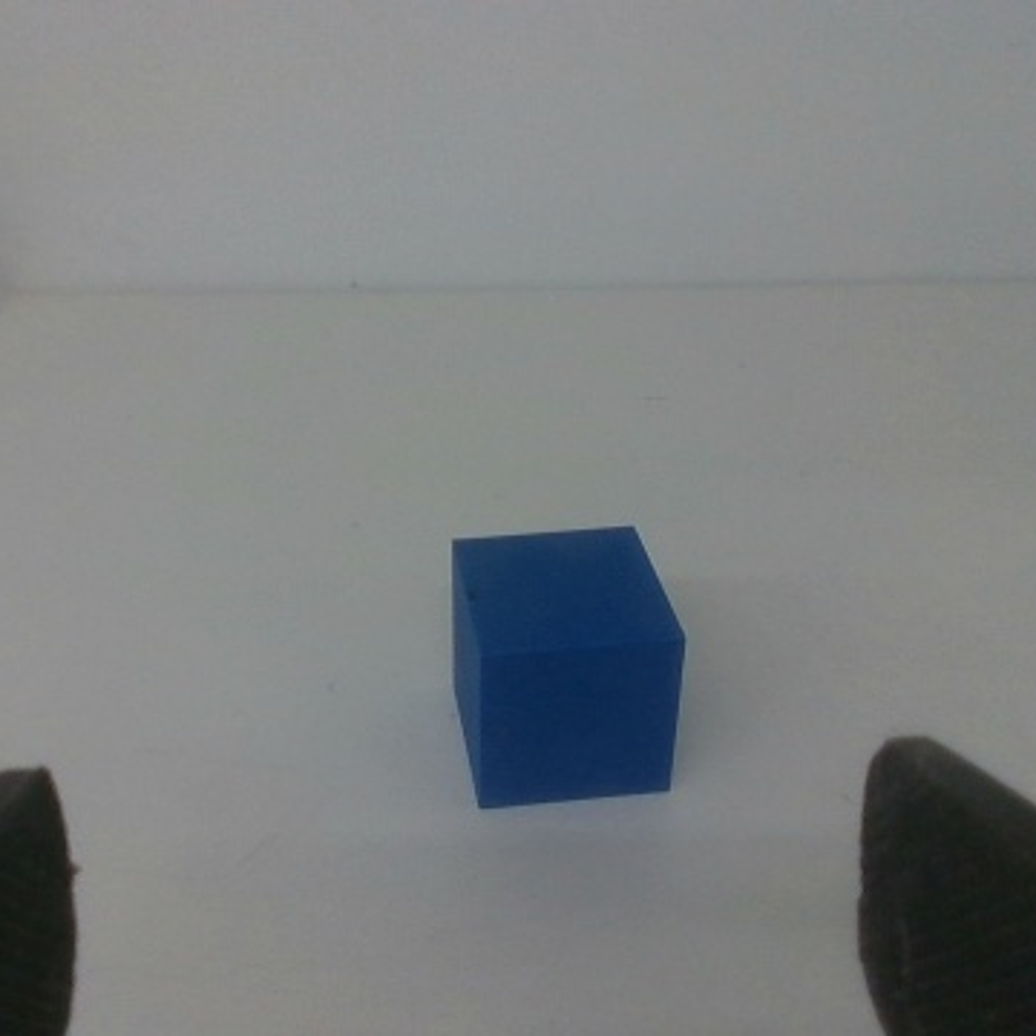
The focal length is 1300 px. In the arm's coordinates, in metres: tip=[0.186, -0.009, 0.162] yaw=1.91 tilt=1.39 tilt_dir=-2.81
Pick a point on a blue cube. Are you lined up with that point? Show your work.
Blue cube: pixel (565, 663)
Spot straight below the gripper: below the picture
Error right in the picture: about 0.029 m
Error up in the picture: about 0.160 m
Picture right, in the arm's axes = (cos(yaw), sin(yaw)) = (cos(1.91), sin(1.91)) = (-0.333, 0.943)
Picture up, in the arm's axes = (-sin(yaw), cos(yaw)) = (-0.943, -0.333)
Move = error right * picture right + error up * picture up = 0.029 * (-0.333, 0.943) + 0.160 * (-0.943, -0.333) = (-0.161, -0.026) m
Target = tip + move = (0.186, -0.009) + (-0.161, -0.026) = (0.025, -0.035) m
Length of the move = sqrt((-0.161)^2 + (-0.026)^2) = 0.163 m
Lined up (within 0.02 m)? 0.163 >= 0.02, so no
